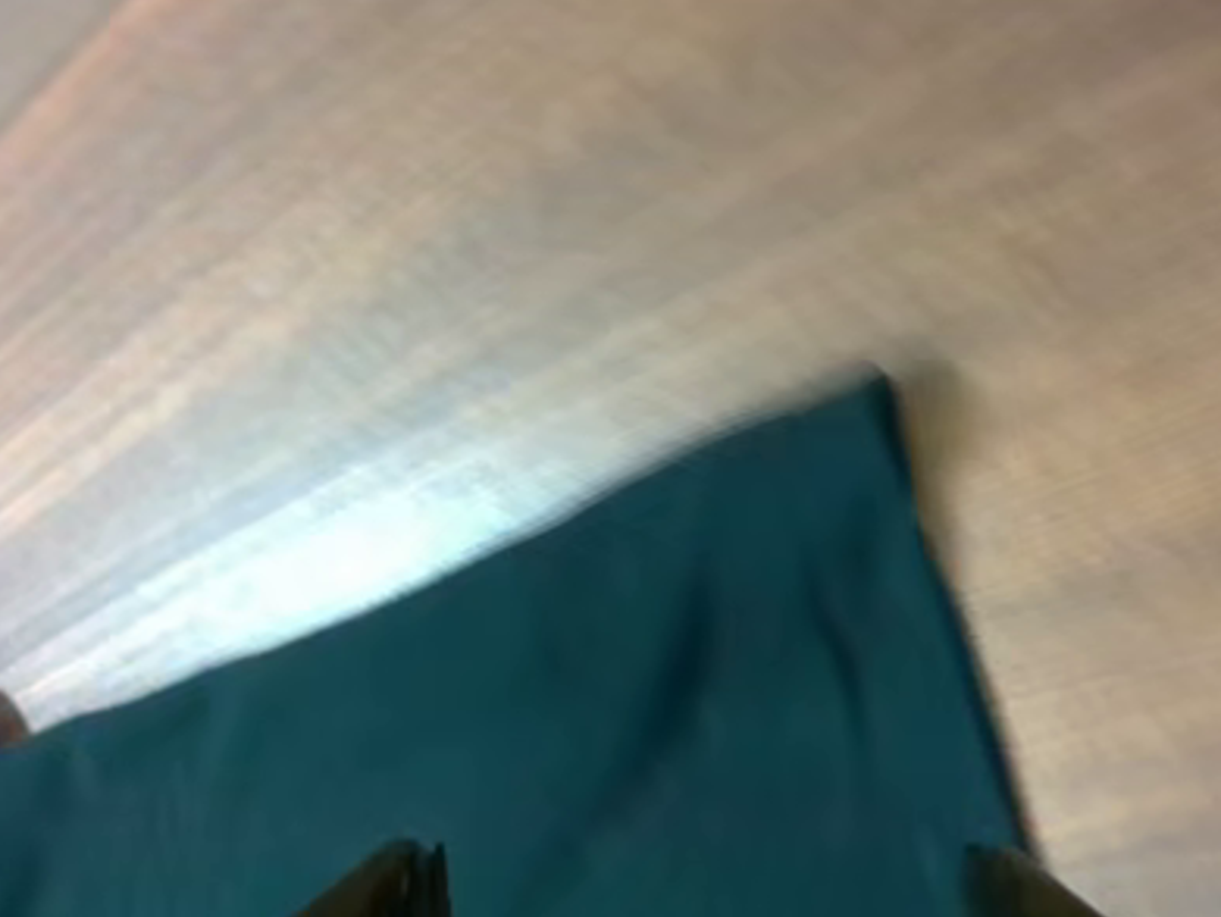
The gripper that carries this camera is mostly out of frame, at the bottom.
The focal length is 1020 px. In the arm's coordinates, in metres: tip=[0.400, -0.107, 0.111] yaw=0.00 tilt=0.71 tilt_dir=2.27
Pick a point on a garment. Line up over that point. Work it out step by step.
Garment: pixel (659, 712)
Spot straight below the gripper: (1003, 746)
Offset right in the image ~ -0.081 m
Offset up in the image ~ 0.003 m
Image right, in the arm's axes = (cos(yaw), sin(yaw)) = (cos(0.00), sin(0.00)) = (1.000, 0.000)
Image up, in the arm's axes = (-sin(yaw), cos(yaw)) = (0.000, 1.000)
Move = offset right * image right + offset up * image up = -0.081 * (1.000, 0.000) + 0.003 * (0.000, 1.000) = (-0.081, 0.003) m
Target = tip + move = (0.400, -0.107) + (-0.081, 0.003) = (0.319, -0.104) m
Distance to move = sqrt((-0.081)**2 + 0.003**2) = 0.081 m
Lined up to begin with (within 0.02 m)? 0.081 >= 0.02, so no
